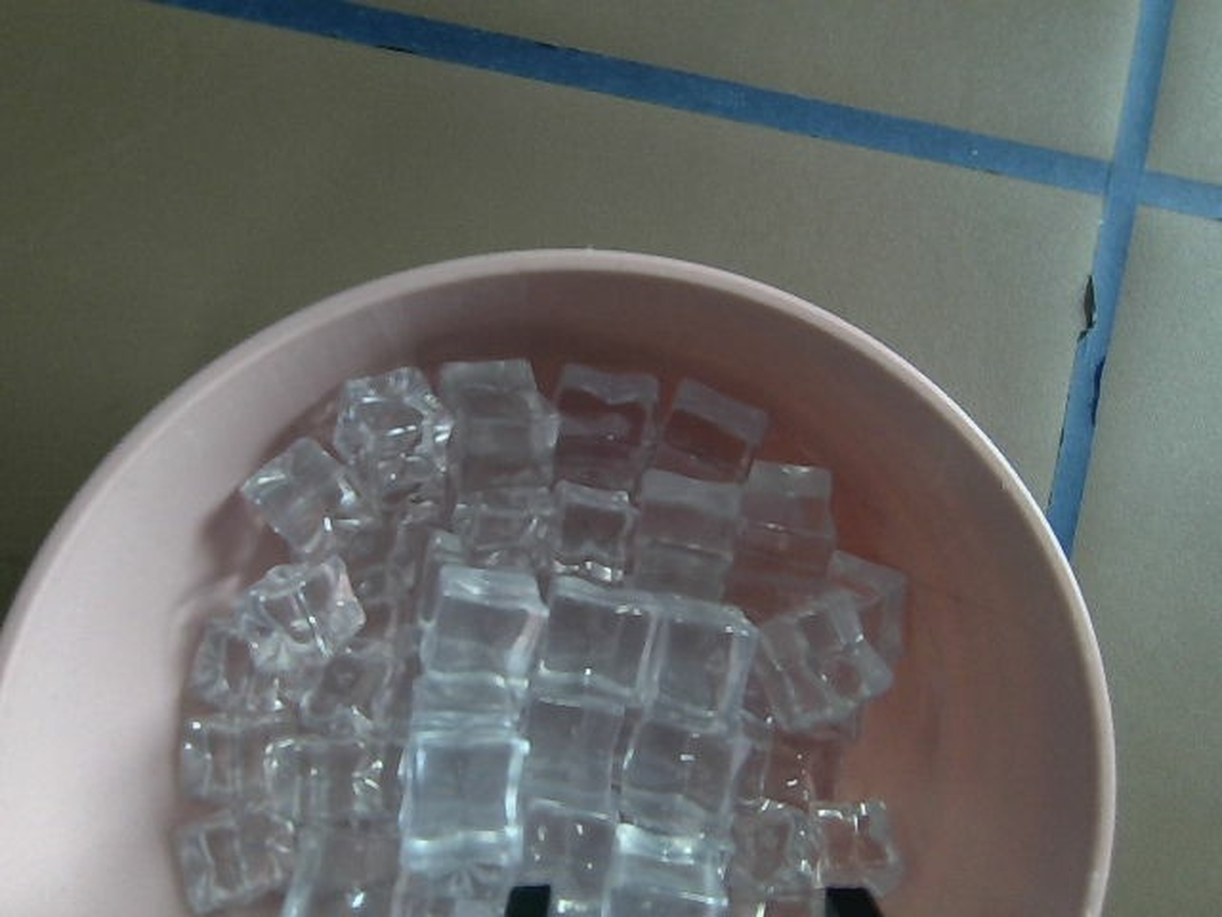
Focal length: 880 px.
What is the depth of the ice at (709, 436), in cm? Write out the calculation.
Real size ≈ 2.2 cm
Edge pixels: (664, 419), (753, 454)
Apparent size = √((753 - 664)² + (454 - 419)²) = 96 px
Distance = focal length × real size / apparent size = 880 × 2.2 / 96 = 20.2 cm
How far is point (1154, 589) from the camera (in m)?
0.27
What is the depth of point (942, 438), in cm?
16.3
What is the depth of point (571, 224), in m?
0.24
